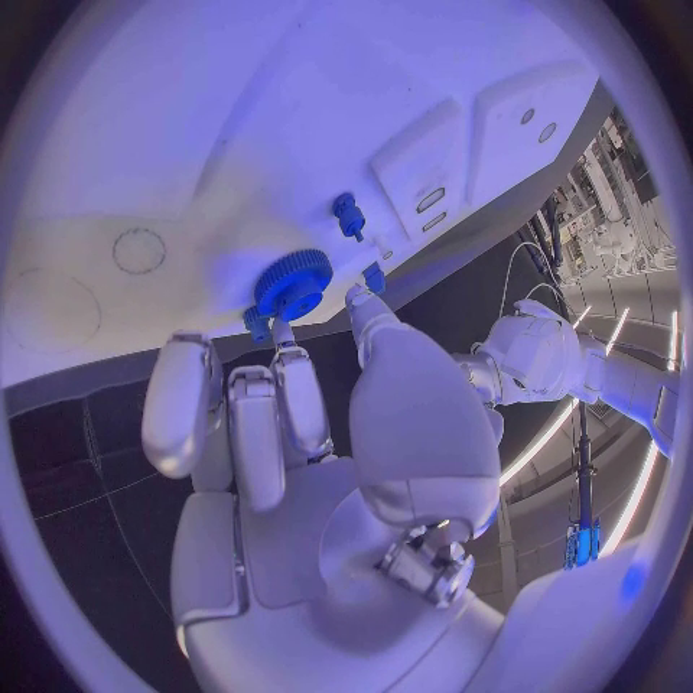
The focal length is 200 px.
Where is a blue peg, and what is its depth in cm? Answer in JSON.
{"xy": [348, 217], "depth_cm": 9.6}
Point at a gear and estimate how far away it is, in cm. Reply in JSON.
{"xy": [293, 282], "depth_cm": 12.5}
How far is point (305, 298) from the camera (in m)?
0.135
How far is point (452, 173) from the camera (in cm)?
10.4
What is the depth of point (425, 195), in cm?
11.4
